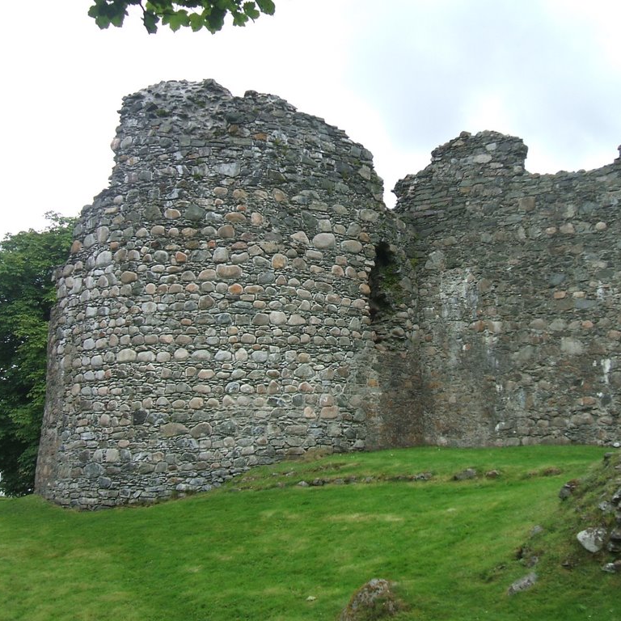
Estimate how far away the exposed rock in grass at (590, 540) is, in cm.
756.6
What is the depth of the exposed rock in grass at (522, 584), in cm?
742.2
